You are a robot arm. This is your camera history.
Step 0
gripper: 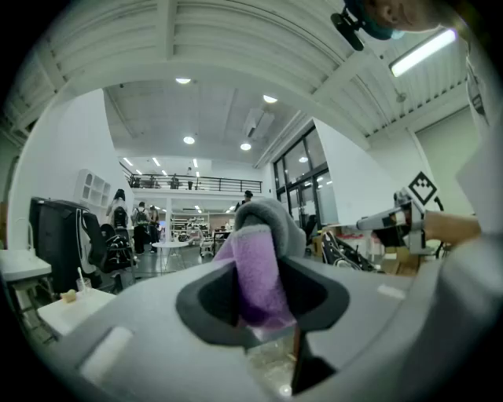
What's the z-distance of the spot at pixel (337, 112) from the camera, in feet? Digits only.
5.0
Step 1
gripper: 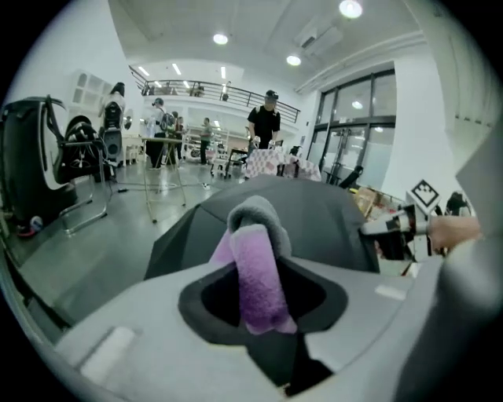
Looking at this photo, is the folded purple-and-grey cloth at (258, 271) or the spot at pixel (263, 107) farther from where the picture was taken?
spot at pixel (263, 107)
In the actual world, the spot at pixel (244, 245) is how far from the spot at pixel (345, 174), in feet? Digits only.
14.0
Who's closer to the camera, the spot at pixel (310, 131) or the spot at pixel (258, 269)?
spot at pixel (258, 269)
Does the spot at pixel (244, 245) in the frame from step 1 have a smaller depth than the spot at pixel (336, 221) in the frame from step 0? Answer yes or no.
Yes
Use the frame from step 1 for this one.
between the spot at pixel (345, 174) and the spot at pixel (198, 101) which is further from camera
spot at pixel (198, 101)
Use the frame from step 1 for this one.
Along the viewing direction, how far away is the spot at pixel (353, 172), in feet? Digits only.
6.3
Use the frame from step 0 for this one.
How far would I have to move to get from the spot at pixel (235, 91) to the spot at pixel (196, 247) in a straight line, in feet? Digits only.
21.0
